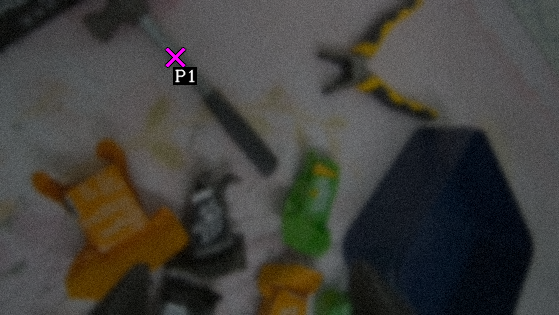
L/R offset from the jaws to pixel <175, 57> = Left: 5.2cm
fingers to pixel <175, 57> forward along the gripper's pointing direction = 13.7cm
